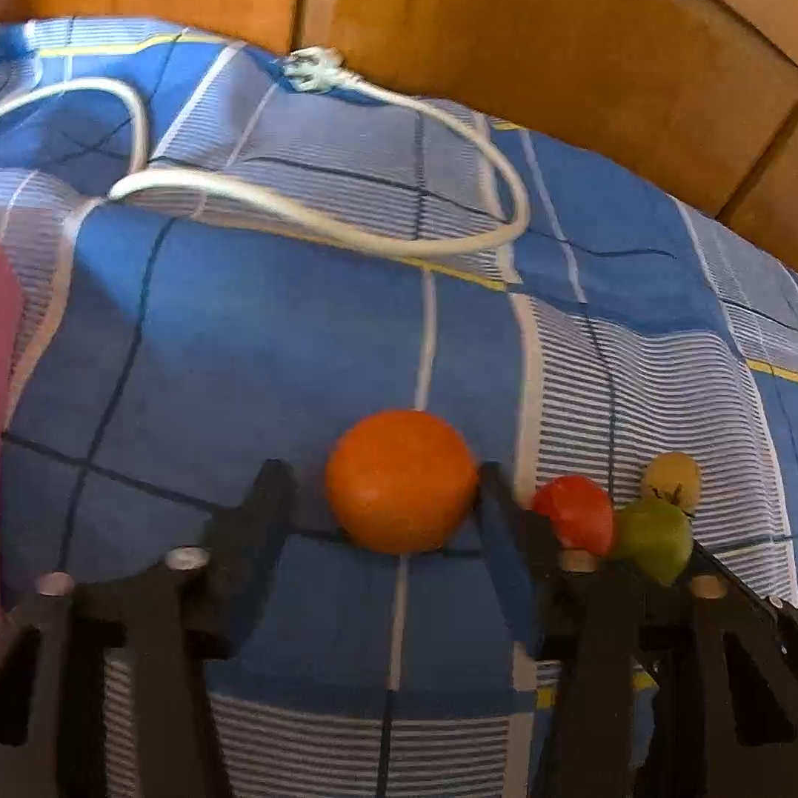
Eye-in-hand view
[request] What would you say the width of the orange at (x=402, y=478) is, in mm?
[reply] 37 mm.
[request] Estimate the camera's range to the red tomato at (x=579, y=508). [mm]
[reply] 120 mm.
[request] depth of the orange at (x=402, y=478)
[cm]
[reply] 10.1 cm.
